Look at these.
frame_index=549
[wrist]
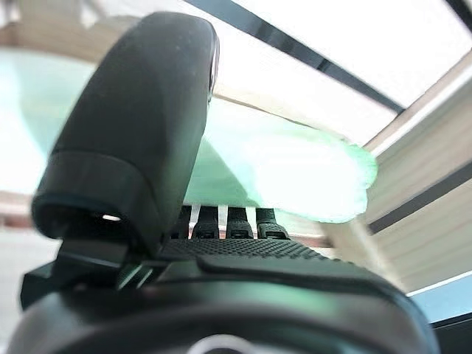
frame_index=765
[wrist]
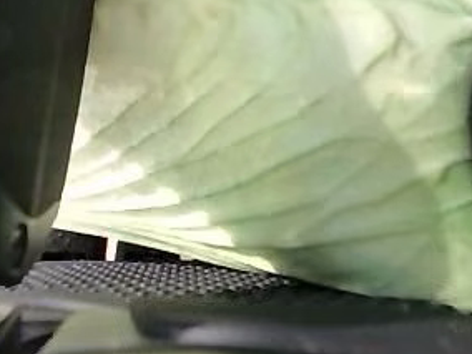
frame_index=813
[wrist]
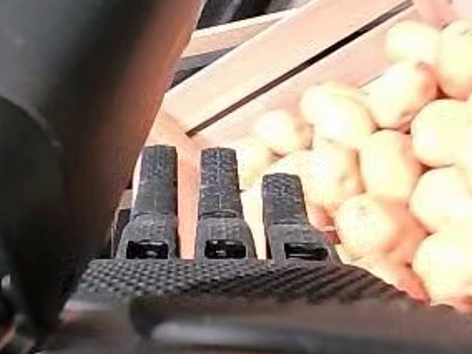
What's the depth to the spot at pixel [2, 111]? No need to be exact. 5 centimetres, roughly.
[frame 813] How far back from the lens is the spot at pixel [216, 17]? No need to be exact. 168 centimetres, roughly.
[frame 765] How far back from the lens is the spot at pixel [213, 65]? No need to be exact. I'd say 8 centimetres.
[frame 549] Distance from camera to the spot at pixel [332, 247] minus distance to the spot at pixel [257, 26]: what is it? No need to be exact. The gap is 11 centimetres.
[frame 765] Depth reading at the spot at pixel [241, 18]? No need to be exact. Roughly 8 centimetres from the viewpoint.
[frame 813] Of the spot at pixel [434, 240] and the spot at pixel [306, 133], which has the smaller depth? The spot at pixel [434, 240] is the nearer one.
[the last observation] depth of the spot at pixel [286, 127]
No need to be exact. About 53 centimetres.
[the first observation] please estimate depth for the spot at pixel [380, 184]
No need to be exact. It's about 22 centimetres away.
